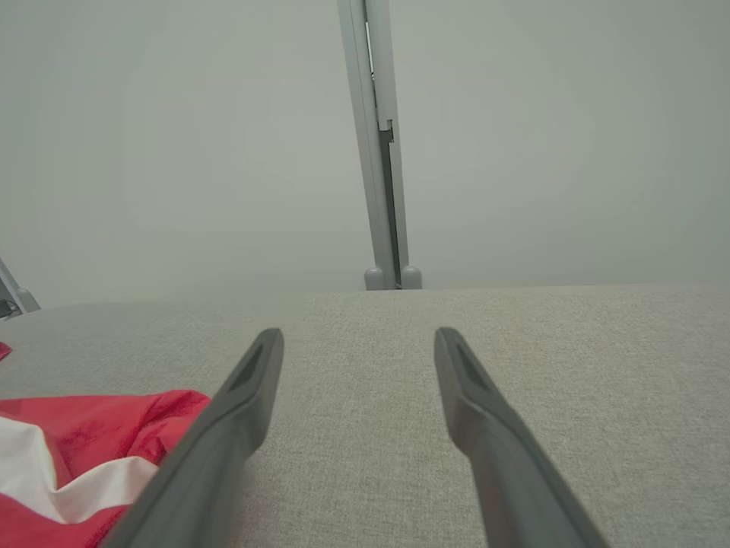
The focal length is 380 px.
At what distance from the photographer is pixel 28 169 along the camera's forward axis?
0.794 m

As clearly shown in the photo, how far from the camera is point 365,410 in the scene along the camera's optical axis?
9.87 inches

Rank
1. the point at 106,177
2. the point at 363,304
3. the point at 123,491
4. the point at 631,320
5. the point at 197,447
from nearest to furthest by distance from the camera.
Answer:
the point at 197,447, the point at 123,491, the point at 631,320, the point at 363,304, the point at 106,177

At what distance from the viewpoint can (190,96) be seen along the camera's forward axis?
2.175 ft

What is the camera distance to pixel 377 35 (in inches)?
22.64

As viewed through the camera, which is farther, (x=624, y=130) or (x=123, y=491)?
(x=624, y=130)

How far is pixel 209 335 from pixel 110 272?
0.702 meters

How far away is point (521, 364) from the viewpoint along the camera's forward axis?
0.273 m

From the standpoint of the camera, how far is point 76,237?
2.819 feet

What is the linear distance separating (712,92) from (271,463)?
710 millimetres

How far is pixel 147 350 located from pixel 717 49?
78.2cm

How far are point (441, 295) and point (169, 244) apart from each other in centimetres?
67.2

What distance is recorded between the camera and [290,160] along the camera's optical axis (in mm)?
686

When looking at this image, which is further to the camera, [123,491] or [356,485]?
[356,485]

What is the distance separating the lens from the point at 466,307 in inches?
14.43

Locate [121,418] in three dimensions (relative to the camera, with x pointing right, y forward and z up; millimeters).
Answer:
(-144, 209, -86)

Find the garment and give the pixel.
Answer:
[55, 426]

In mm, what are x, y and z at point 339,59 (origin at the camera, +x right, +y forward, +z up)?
(-40, 598, 327)
